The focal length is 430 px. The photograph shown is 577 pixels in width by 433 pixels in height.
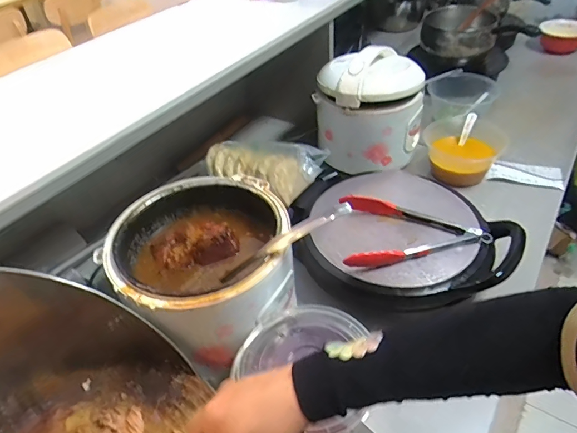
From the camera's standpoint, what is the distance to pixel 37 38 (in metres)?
2.039

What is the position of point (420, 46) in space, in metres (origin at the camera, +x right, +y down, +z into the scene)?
(0.368, -0.474, 1.210)

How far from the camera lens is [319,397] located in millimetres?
327

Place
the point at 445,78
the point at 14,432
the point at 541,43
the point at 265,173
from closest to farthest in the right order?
the point at 14,432 → the point at 265,173 → the point at 445,78 → the point at 541,43

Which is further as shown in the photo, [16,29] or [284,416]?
[16,29]

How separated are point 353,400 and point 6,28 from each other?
2.705 meters

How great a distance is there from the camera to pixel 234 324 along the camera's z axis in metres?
0.552

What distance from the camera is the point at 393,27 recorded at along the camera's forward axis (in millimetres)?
1515

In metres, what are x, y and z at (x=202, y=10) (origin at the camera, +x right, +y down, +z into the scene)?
(-0.206, -0.494, 1.043)

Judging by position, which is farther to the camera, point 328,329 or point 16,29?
point 16,29

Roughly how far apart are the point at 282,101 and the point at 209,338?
79.0 centimetres

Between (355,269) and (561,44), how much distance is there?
146.3cm

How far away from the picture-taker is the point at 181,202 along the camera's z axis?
0.722 metres

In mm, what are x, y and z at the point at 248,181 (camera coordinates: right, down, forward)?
(-63, -55, 683)

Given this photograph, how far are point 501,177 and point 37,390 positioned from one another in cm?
94.1

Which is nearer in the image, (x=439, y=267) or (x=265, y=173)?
(x=439, y=267)

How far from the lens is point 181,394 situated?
535 mm

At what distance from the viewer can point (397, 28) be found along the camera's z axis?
1517mm

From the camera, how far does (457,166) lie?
92.0 centimetres

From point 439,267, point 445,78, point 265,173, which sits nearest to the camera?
point 439,267

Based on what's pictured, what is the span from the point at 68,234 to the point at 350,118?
58.4 cm

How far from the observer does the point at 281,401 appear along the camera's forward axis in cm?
33.1

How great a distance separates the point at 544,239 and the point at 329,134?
1.846 feet
